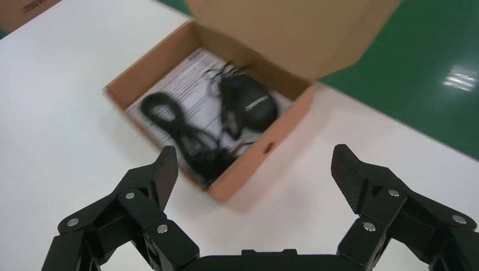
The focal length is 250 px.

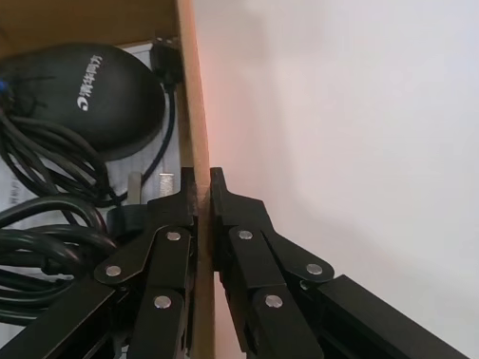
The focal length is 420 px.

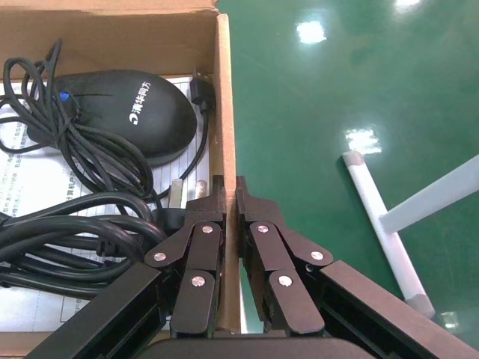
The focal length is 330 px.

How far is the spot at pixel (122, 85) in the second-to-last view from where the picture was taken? Around 193 mm
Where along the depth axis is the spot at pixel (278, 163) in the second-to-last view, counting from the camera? Around 214 mm
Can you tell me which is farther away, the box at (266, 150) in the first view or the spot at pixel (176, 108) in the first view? The spot at pixel (176, 108) in the first view
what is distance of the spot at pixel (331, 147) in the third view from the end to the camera Around 320 mm
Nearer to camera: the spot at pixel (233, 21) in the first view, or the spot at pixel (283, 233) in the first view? The spot at pixel (283, 233) in the first view
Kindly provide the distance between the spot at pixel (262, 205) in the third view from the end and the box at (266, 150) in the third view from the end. Around 70 mm
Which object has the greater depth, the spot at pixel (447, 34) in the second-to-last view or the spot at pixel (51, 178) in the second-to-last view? The spot at pixel (447, 34) in the second-to-last view
